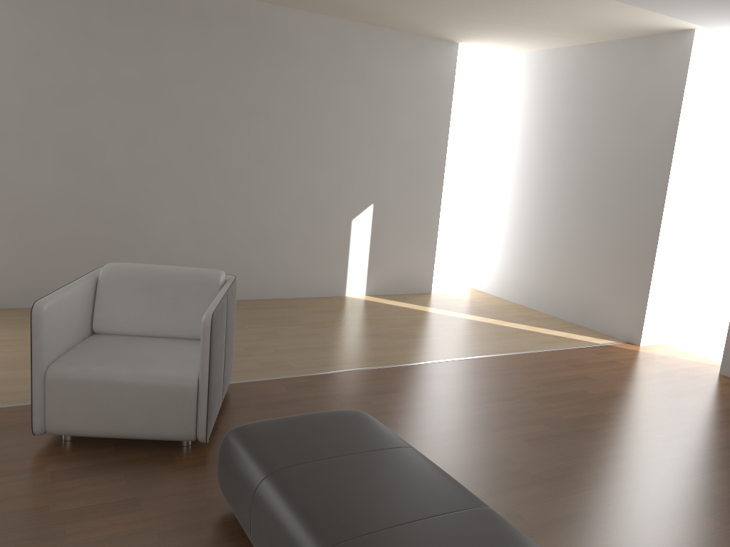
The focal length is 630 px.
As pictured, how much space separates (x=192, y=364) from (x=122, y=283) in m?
0.71

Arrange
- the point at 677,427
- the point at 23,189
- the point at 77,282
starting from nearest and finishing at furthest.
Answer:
1. the point at 77,282
2. the point at 677,427
3. the point at 23,189

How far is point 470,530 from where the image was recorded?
184cm

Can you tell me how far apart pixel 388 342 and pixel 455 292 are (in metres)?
2.32

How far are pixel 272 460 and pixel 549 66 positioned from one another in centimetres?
534

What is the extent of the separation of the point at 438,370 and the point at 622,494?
164 cm

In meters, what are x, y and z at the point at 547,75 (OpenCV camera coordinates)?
(1.82, -1.97, 6.28)

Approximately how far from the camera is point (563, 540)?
8.01 feet

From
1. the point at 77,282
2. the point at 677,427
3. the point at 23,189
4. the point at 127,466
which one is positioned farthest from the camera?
the point at 23,189

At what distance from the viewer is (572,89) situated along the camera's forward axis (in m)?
6.02

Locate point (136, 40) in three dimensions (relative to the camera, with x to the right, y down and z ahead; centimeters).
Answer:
(-178, -182, 492)

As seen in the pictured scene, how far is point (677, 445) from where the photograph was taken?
3.42 m

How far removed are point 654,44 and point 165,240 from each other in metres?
4.40

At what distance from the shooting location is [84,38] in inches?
187

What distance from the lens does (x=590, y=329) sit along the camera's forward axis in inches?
230

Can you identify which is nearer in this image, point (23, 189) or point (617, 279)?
point (23, 189)

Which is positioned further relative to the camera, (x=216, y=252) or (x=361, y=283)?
(x=361, y=283)

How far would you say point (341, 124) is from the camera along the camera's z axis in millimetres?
5919

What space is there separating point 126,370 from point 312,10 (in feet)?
12.8

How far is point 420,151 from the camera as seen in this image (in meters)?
6.41

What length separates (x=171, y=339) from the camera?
3.29 metres

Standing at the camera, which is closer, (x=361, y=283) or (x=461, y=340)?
(x=461, y=340)

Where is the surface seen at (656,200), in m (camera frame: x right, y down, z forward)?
(2.42, -0.61, 5.26)
